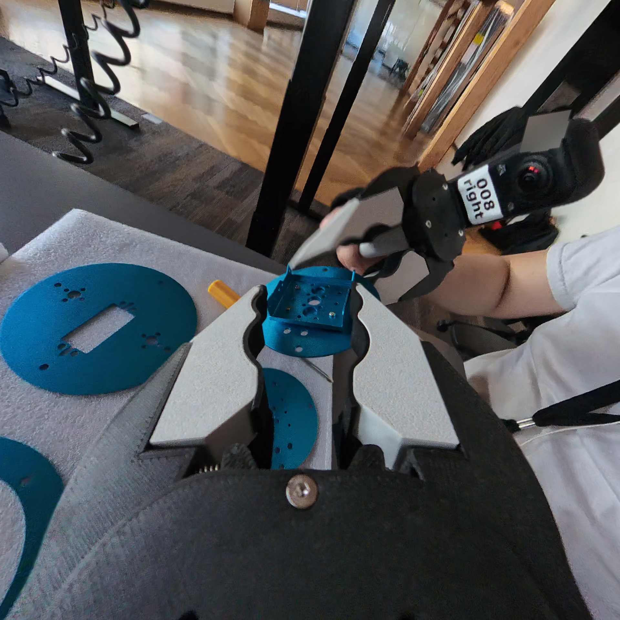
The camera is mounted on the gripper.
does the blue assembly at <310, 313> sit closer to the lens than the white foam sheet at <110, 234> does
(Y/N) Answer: Y
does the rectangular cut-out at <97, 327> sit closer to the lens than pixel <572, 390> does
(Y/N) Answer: Y
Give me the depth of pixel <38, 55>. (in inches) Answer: 67.9
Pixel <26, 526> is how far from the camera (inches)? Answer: 5.0
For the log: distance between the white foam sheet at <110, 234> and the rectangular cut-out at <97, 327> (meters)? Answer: 0.107
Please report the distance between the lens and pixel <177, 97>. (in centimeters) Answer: 212.7
